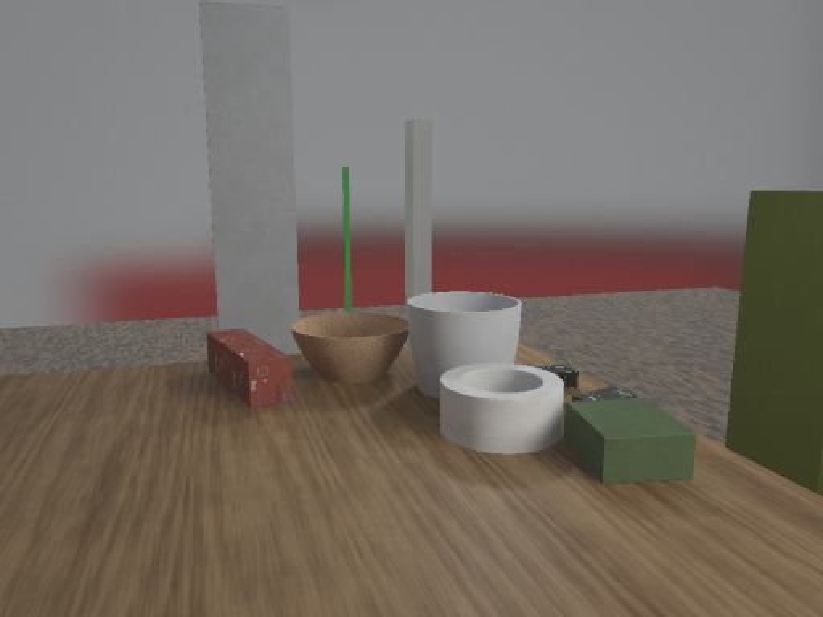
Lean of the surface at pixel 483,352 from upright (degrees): 7°
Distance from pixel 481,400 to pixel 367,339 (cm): 19.6cm
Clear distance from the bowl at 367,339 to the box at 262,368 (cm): 3.0cm
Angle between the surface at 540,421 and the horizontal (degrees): 90°
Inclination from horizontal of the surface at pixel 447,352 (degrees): 83°
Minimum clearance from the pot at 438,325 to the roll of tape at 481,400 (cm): 1.4cm
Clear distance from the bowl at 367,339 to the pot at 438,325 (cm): 0.8cm
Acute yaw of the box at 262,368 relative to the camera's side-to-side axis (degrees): 58°
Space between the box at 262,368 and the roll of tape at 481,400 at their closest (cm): 16.7cm
